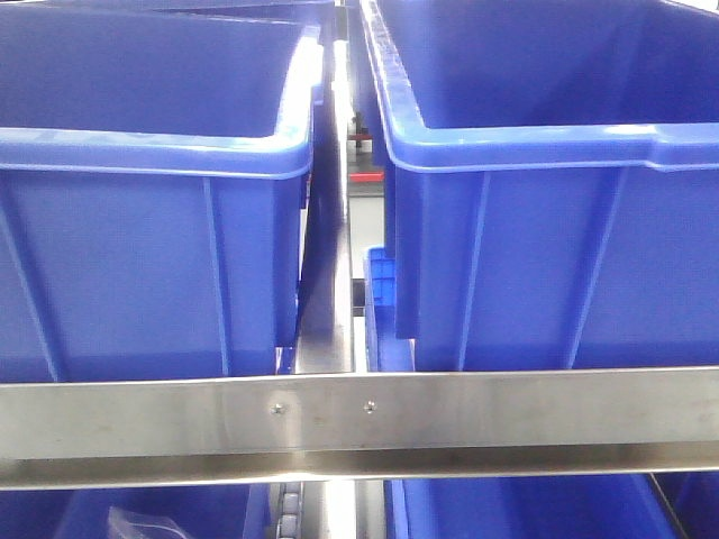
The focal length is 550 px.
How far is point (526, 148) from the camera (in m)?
0.254
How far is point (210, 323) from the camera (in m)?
0.324
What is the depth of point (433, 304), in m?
0.319
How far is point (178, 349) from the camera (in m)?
0.334
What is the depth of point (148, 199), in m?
0.280
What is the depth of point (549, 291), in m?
0.319
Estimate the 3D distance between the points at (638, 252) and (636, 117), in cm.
43.9
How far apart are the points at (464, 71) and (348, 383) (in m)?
0.494
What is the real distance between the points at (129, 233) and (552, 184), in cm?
22.1
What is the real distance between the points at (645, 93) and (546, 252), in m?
0.466
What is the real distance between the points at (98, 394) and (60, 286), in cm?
7.1
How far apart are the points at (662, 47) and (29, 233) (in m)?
0.650
